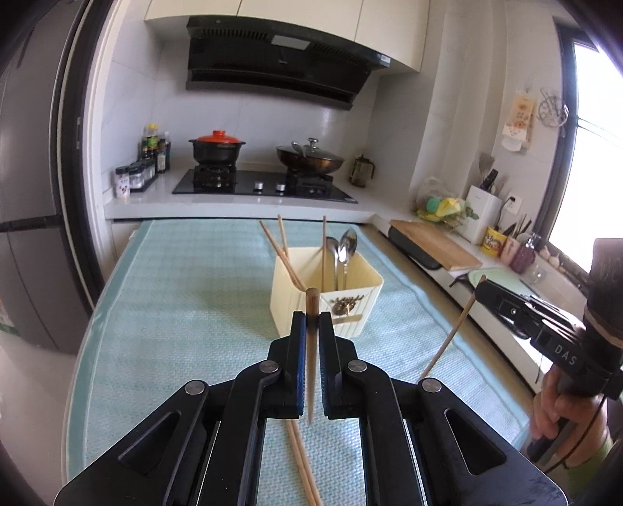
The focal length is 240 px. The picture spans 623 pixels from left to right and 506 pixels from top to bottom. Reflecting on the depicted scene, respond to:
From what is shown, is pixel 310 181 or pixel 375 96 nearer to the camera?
pixel 310 181

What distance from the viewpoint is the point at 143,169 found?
72.4cm

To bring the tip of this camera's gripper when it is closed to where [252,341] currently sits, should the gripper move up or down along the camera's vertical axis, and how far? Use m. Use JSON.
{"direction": "down", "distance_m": 0.108}

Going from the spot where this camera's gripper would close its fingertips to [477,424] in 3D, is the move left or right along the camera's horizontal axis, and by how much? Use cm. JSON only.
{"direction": "right", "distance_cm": 5.0}

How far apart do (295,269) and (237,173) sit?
86.0 cm

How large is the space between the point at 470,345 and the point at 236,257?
62.1 cm

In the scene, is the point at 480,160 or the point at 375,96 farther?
the point at 375,96

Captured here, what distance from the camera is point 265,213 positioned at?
0.795 meters

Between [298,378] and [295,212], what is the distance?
0.783 metres

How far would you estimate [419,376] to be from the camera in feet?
1.203

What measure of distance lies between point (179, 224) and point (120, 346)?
1.539ft

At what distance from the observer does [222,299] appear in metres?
0.451

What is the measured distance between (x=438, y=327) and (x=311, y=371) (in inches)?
19.08

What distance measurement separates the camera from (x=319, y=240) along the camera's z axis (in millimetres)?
756

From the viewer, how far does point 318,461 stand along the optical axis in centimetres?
22.3

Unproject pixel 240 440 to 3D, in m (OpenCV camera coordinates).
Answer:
(-0.018, 0.047, 0.047)

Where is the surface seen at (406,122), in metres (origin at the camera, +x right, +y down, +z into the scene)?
(0.486, -0.678, 0.995)

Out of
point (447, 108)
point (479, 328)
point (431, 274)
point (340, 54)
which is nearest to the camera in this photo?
point (479, 328)

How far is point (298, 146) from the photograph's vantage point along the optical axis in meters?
0.749

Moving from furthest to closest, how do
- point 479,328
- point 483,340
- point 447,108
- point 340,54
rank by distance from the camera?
1. point 447,108
2. point 340,54
3. point 479,328
4. point 483,340

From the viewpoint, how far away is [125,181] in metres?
0.621

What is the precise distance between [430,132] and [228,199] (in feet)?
3.045

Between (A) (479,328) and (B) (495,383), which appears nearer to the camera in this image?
(B) (495,383)

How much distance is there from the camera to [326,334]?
3.95 inches

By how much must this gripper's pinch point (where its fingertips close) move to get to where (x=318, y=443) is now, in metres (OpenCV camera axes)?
(0.012, 0.210, 0.116)

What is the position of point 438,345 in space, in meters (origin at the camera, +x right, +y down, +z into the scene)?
(0.277, 0.188, 0.441)

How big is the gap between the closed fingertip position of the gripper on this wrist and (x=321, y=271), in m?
0.328
